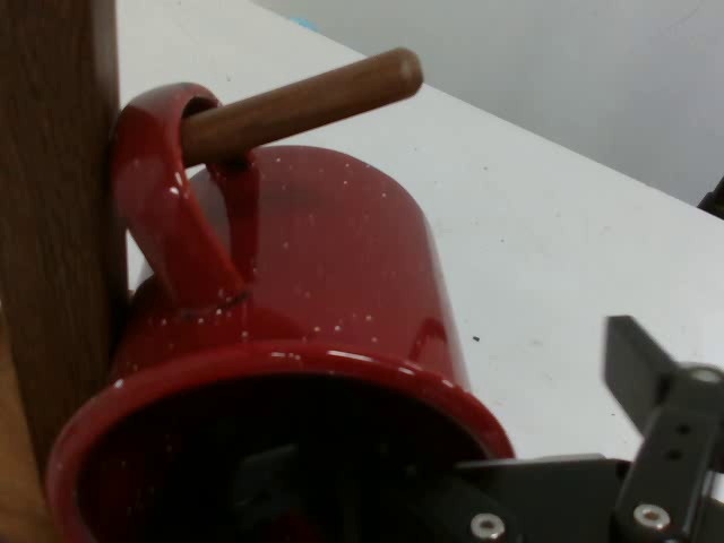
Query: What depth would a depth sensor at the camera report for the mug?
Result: about 14.3 centimeters
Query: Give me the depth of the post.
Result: about 13.0 centimeters
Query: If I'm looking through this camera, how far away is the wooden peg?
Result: about 12.9 centimeters
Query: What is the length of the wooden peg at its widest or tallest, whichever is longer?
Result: about 4.8 centimeters
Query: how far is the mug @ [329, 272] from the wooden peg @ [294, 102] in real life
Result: about 3.6 centimeters
